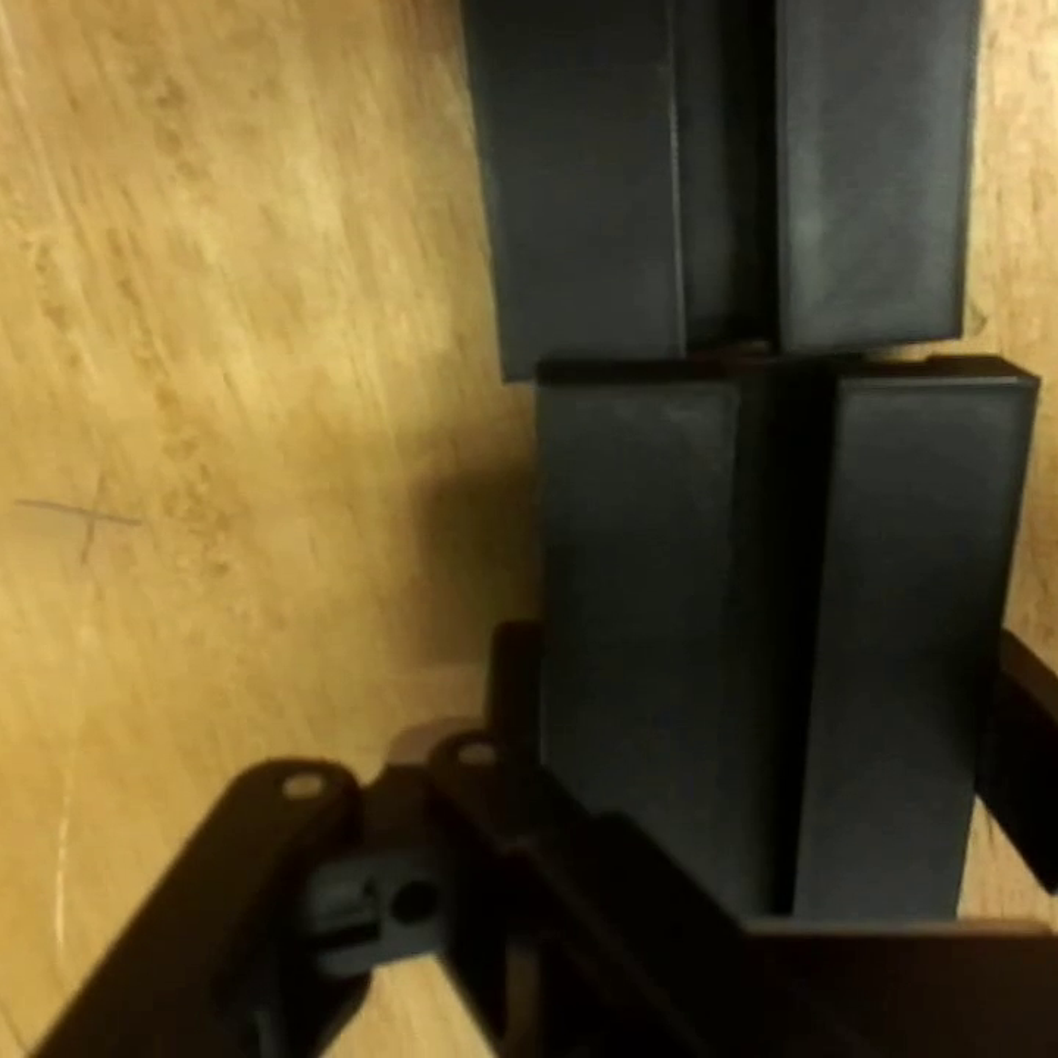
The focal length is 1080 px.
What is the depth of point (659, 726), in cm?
14.2
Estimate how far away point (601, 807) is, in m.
0.15
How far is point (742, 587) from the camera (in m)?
0.15
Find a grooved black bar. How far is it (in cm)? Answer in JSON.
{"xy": [876, 56], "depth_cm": 12.7}
